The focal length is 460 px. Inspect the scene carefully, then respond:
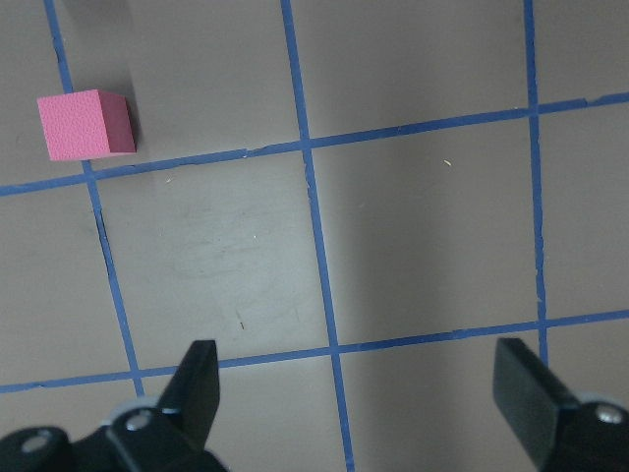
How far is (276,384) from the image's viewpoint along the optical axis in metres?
0.541

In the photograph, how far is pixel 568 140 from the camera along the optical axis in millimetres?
473

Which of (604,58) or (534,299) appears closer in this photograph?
(604,58)

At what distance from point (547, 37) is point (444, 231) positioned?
21.6cm

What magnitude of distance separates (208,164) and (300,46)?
0.502 ft

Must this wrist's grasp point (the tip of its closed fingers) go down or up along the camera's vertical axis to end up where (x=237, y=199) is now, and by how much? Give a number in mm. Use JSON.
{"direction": "up", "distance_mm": 76}

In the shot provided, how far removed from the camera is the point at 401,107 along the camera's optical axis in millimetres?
470

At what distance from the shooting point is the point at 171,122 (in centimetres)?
48.0

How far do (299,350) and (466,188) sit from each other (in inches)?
10.21

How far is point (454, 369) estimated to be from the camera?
0.531 m

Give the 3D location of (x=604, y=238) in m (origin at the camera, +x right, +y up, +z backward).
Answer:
(0.304, -0.005, -0.494)

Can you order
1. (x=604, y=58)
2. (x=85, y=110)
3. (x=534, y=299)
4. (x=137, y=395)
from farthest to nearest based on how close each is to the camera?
1. (x=137, y=395)
2. (x=534, y=299)
3. (x=604, y=58)
4. (x=85, y=110)

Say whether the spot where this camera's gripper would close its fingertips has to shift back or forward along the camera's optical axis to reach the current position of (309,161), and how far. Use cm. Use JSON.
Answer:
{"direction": "forward", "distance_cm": 32.5}

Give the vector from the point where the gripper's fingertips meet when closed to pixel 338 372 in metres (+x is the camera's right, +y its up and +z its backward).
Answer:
(0.007, -0.122, -0.376)

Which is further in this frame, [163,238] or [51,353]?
[51,353]

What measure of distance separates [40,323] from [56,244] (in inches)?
3.89

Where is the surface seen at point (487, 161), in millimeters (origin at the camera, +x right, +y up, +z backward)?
(172, 75, -480)

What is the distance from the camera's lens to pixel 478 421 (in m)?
0.545

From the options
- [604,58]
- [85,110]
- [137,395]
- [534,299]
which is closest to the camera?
[85,110]

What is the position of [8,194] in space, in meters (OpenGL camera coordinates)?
(-0.343, 0.044, -0.500)

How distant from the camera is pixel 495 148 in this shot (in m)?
0.477

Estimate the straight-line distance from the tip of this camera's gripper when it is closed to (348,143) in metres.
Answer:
0.347

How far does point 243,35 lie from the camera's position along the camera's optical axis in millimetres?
460

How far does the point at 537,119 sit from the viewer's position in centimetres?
47.0

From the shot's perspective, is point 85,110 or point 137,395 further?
point 137,395

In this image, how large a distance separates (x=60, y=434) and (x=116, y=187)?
17.42 inches

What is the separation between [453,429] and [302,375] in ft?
0.632
